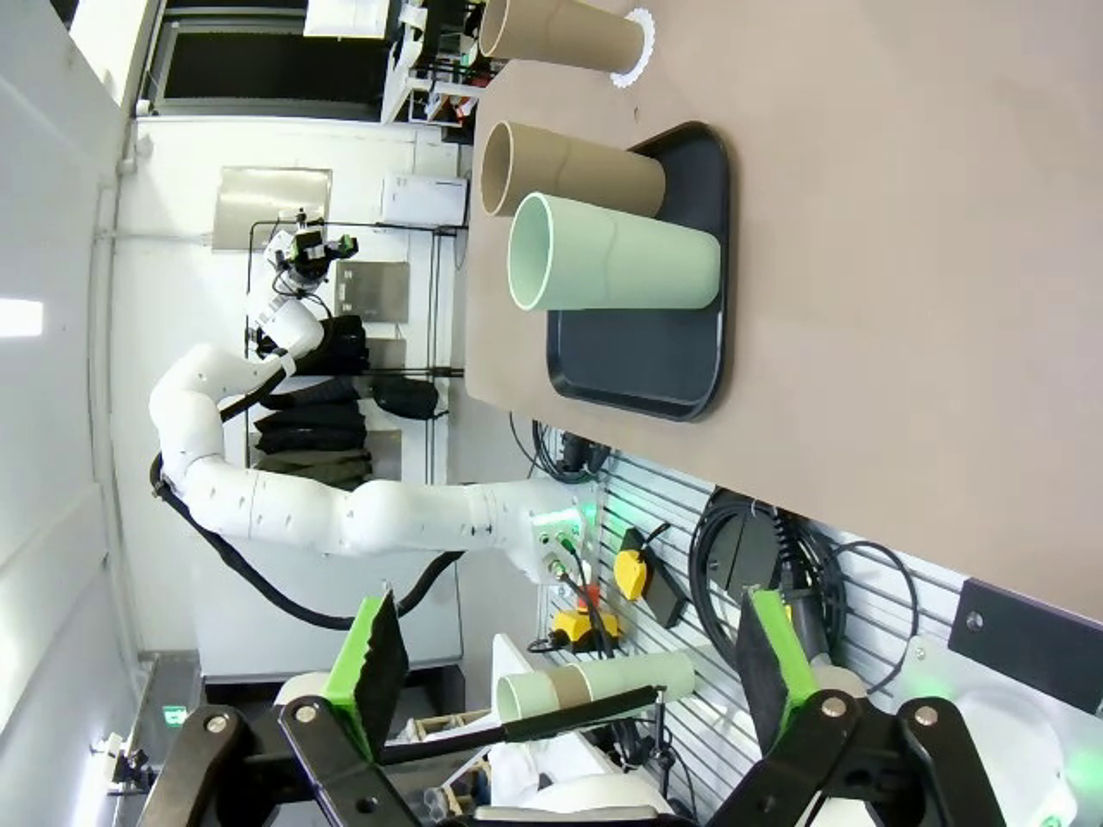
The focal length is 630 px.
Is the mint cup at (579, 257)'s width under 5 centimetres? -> No
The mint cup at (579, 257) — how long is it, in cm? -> Judging from the image, the mint cup at (579, 257) is about 17.1 centimetres long.
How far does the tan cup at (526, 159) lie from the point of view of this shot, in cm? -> The distance between the lens and the tan cup at (526, 159) is 48.2 centimetres.
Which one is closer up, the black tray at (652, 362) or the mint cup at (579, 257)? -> Out of the black tray at (652, 362) and the mint cup at (579, 257), closest to the camera is the mint cup.
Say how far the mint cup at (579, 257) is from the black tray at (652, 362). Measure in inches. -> From the mint cup at (579, 257) to the black tray at (652, 362) it is 7.6 inches.
